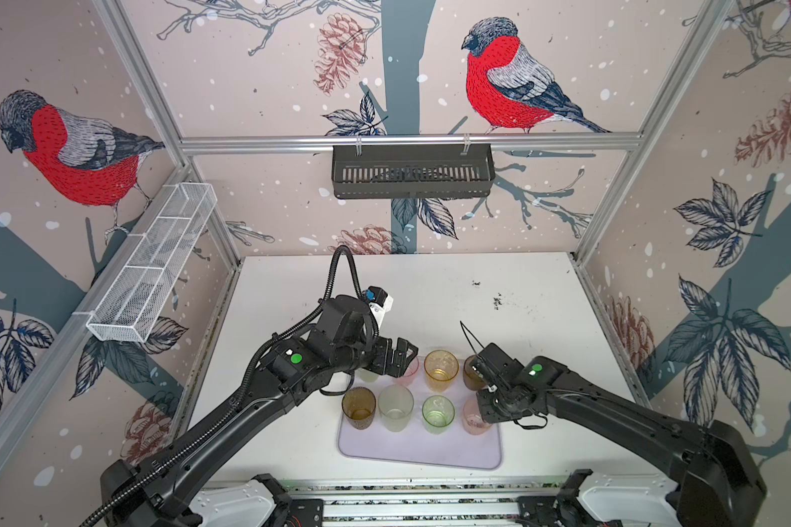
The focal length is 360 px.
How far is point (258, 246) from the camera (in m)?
1.22
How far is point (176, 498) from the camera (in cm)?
39.6
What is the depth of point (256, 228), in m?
1.17
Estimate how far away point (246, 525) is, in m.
0.60
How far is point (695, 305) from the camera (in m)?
0.79
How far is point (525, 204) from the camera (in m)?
1.13
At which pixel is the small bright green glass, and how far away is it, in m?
(438, 411), 0.874 m
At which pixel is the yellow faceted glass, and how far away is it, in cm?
(439, 368), 94.1 cm
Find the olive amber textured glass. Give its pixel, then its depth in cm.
(359, 405), 85.4 cm
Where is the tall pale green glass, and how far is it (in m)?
(395, 401), 0.816 m
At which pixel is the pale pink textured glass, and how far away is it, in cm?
(474, 423), 86.5 cm
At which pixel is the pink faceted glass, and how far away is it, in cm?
(415, 366), 88.1 cm
